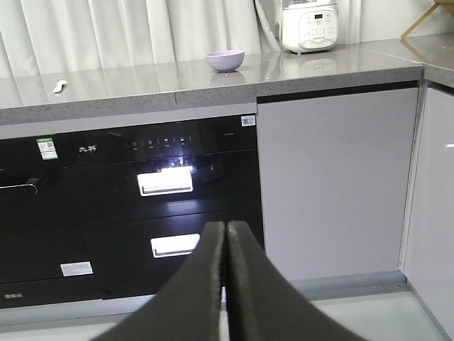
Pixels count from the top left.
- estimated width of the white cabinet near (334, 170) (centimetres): 45
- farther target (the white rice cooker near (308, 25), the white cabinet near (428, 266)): white rice cooker
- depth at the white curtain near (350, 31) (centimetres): 152
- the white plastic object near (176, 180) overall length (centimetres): 17
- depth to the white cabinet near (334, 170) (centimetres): 112
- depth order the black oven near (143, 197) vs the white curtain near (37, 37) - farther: white curtain
